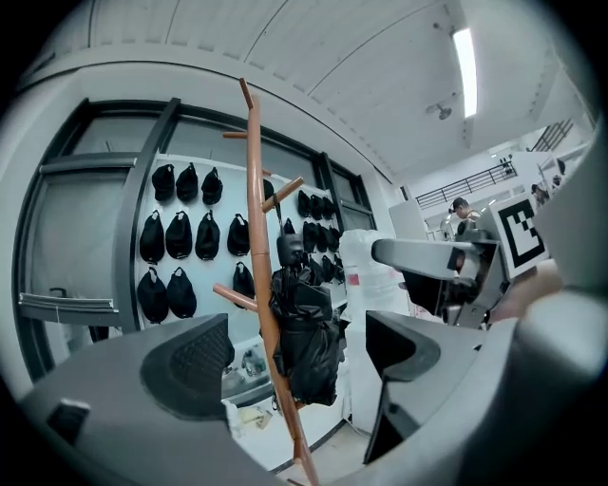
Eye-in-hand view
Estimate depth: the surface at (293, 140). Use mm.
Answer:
1378 mm
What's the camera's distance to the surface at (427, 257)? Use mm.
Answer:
100 mm
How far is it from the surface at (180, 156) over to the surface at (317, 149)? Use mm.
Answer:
1462 mm
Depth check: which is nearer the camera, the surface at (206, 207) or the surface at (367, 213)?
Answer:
the surface at (206, 207)
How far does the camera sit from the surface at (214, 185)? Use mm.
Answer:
751 mm
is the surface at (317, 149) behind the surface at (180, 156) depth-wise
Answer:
yes
